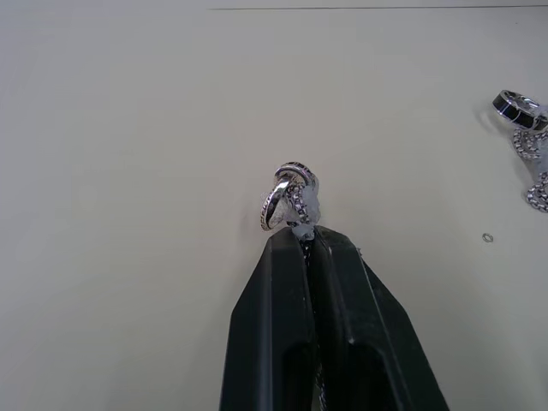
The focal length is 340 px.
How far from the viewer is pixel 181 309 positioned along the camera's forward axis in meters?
0.091

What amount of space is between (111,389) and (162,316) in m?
0.020

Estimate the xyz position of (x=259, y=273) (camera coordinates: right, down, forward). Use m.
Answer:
(-0.003, 0.015, 0.074)

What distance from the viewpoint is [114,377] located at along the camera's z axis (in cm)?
8.1

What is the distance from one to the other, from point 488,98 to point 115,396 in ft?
0.579

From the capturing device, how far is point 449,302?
0.092 meters

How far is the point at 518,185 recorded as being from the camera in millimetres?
119

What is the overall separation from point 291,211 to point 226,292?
29mm

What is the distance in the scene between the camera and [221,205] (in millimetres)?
113

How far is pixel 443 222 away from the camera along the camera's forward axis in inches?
4.28

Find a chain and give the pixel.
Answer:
[291,194]

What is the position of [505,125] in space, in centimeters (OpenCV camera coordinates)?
(9.5, -3.3, 13.8)

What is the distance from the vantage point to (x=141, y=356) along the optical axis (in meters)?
0.084

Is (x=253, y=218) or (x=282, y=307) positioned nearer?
(x=282, y=307)

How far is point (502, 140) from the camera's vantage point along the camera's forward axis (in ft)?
0.435

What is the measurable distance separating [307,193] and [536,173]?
91mm

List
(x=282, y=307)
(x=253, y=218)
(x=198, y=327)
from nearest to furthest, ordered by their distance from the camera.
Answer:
(x=282, y=307) < (x=198, y=327) < (x=253, y=218)
